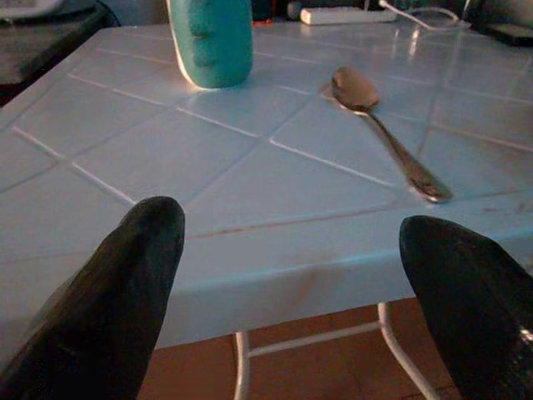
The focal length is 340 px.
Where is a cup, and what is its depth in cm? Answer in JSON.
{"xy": [211, 29], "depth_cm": 29.6}
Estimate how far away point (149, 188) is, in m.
0.209
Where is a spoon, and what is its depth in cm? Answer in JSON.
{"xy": [354, 92], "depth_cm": 29.8}
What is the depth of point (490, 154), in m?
0.233
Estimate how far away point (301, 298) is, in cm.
16.2
